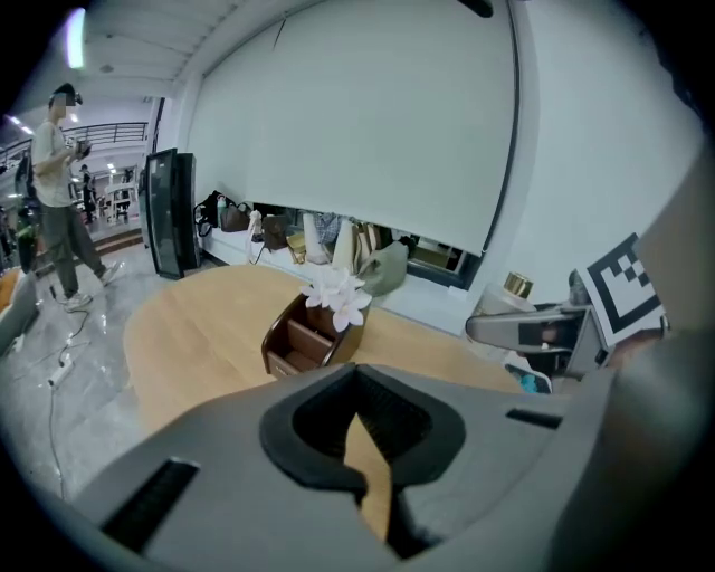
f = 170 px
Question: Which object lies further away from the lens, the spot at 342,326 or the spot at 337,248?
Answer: spot at 337,248

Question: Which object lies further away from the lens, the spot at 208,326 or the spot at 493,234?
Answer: spot at 493,234

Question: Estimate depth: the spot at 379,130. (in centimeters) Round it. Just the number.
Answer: 68

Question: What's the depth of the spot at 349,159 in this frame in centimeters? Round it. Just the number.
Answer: 79

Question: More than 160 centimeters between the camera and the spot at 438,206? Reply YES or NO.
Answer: NO

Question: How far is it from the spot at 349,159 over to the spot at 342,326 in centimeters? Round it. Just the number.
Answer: 92

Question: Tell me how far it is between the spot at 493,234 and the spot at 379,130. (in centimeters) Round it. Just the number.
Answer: 76

